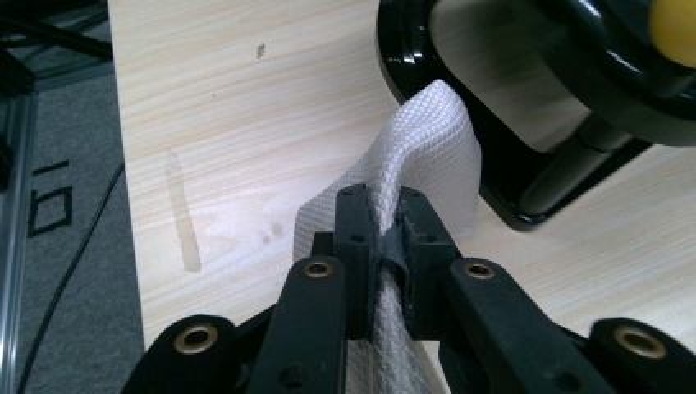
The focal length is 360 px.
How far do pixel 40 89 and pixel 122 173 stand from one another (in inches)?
18.54

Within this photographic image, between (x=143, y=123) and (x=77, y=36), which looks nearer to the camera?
(x=143, y=123)

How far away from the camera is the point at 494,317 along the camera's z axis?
57mm

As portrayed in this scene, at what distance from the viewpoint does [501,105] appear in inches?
9.52

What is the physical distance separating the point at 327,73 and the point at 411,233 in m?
0.208

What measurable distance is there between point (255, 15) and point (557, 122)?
0.244 metres

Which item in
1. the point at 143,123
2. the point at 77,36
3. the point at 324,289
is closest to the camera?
the point at 324,289

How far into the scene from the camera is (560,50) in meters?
0.117

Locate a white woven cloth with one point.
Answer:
[427,155]

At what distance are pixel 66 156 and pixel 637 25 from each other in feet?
4.132

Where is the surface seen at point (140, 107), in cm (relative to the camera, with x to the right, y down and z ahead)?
(-15.0, -6.5, 25.7)

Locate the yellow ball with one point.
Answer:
(673,28)

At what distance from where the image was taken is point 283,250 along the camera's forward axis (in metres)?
0.206

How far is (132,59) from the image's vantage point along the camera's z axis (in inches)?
10.95

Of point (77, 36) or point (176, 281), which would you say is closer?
point (176, 281)

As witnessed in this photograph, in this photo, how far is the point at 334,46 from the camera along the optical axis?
27.3 centimetres

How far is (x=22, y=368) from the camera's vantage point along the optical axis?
30.41 inches

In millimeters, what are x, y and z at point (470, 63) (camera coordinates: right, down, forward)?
(90, -98, 259)

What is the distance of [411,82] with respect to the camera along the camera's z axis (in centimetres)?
22.6
